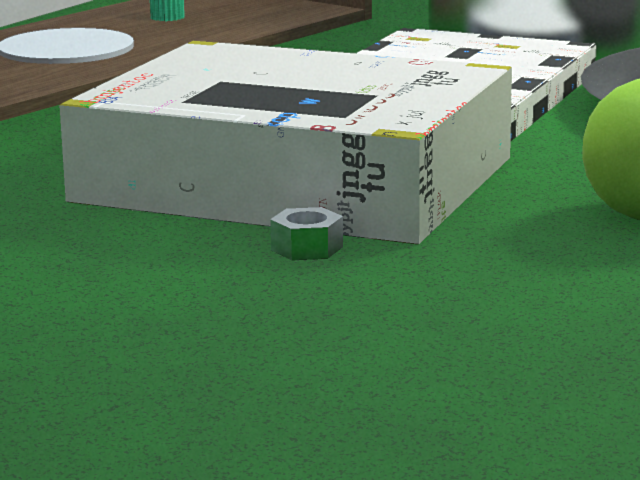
Tell me how far it is between the nut at pixel (306, 233) and the coaster at pixel (66, 45). I need it in centimetres.
Answer: approximately 46.8 cm
What's the distance between point (190, 24) and point (270, 52), in centimetres?
Answer: approximately 31.5 cm
Is the nut at pixel (306, 233) at less than 40 cm from the camera? Return a boolean.
Answer: false
the depth at the box at pixel (290, 137), in centimetres?
Answer: approximately 90.9 cm
Give the depth of the coaster at pixel (66, 45) relative to the camera. I need it in centimetres.
Answer: approximately 128.7 cm
Which of point (371, 99) and point (190, 24) is at the front, depth-wise?
Answer: point (371, 99)
